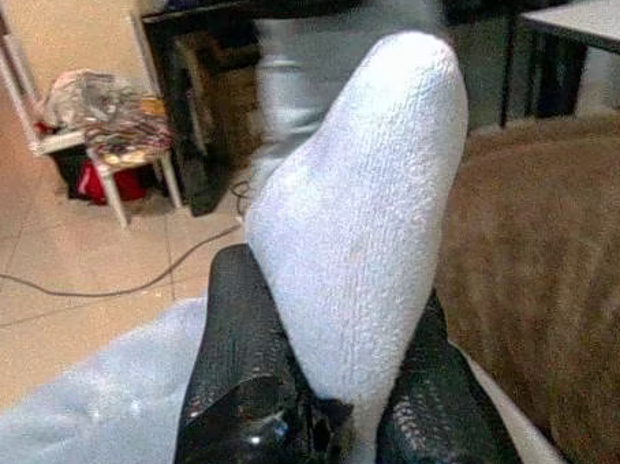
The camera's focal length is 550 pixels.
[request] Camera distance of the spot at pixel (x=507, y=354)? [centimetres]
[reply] I'd say 62.7 cm.
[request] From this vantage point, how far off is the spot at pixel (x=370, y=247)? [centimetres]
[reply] Roughly 6.2 cm.
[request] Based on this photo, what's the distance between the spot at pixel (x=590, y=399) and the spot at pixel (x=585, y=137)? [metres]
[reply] approx 0.263 m
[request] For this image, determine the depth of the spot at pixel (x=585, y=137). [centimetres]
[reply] About 58.4 cm.
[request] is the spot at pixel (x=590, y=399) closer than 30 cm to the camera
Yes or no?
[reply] No.
